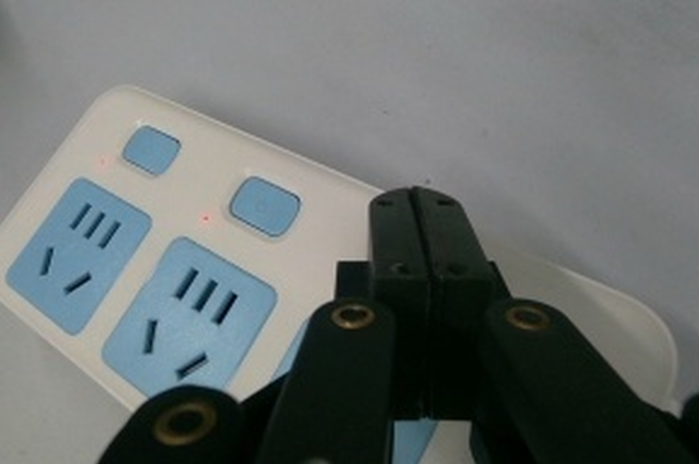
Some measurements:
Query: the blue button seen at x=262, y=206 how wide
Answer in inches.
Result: Approximately 0.4 inches
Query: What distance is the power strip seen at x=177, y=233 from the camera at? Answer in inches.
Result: Approximately 5.2 inches
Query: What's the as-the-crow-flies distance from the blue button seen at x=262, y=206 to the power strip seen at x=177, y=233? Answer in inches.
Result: Approximately 0.9 inches
